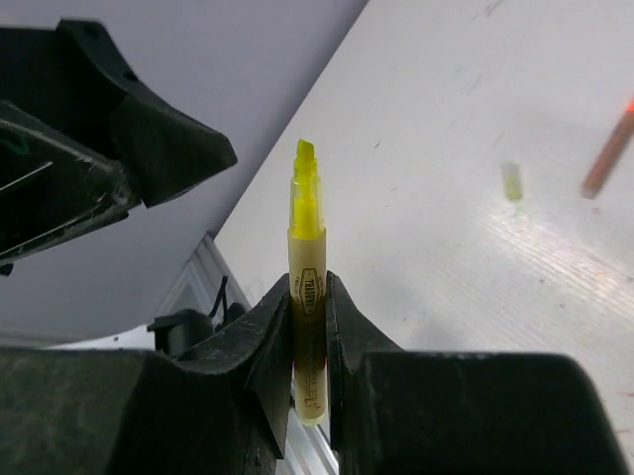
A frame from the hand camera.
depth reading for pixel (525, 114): 40.6 cm
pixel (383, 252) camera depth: 47.4 cm
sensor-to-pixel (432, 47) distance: 52.3 cm
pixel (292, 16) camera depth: 62.7 cm
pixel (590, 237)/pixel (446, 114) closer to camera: pixel (590, 237)
